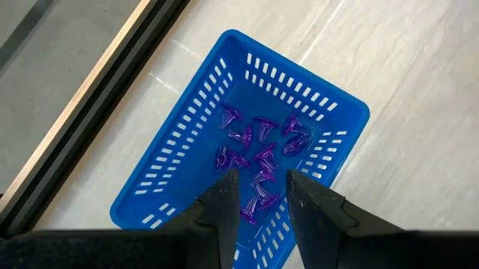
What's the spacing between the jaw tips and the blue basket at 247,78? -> approximately 4.8 in
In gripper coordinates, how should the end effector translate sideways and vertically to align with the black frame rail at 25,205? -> left by 7.8 in / down by 2.9 in
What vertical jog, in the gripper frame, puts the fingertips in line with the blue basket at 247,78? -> up by 1.3 in
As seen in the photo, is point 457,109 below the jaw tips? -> no
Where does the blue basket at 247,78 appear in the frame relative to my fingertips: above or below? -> above
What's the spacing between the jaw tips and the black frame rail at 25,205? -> approximately 8.9 in
